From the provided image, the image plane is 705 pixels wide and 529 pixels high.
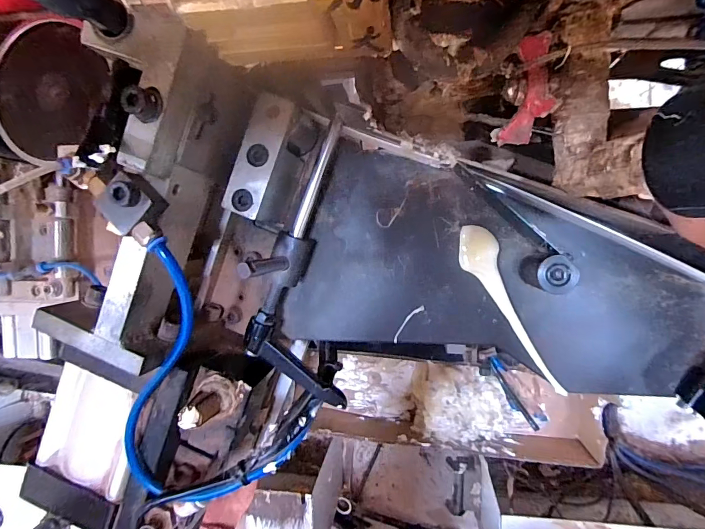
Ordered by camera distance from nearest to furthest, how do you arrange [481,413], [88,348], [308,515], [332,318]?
[88,348], [332,318], [308,515], [481,413]

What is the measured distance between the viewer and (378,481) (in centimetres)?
62.7

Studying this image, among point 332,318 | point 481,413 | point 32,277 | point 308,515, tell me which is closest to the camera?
point 332,318

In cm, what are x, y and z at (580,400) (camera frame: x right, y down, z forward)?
(32.6, 19.5, 55.5)

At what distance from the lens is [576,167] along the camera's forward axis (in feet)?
0.60

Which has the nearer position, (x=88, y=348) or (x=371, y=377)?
(x=88, y=348)

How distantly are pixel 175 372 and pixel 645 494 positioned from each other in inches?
26.38

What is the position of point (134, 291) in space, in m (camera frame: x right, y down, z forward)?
(-0.125, 0.015, 0.222)

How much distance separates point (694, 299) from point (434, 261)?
0.582ft

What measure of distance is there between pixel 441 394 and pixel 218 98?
439 mm

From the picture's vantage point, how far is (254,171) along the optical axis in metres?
0.25

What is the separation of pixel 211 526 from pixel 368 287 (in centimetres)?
32.1

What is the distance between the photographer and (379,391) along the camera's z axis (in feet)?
1.91

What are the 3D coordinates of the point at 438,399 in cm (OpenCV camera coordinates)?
(11.4, 17.8, 51.3)

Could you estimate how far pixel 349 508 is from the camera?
62.0 cm

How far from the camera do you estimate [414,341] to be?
304 mm

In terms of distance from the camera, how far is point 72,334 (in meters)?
0.23

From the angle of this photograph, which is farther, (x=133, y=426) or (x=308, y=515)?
(x=308, y=515)

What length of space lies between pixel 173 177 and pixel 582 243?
0.27m

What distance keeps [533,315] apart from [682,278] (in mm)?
100

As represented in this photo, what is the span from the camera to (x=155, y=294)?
0.797 feet

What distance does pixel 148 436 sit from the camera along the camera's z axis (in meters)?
0.26
